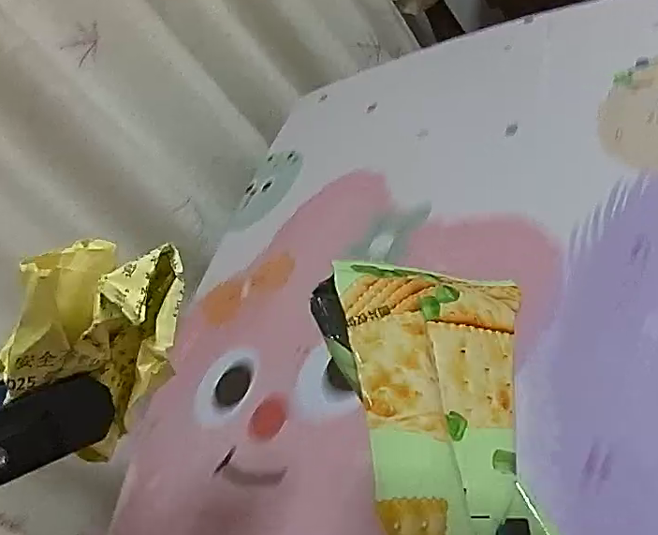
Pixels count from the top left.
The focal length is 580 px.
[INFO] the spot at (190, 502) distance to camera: 379 millimetres
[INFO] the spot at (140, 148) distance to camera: 612 millimetres
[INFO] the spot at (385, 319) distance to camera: 129 millimetres
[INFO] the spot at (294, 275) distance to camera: 472 millimetres
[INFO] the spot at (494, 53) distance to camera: 542 millimetres
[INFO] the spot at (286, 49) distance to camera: 863 millimetres
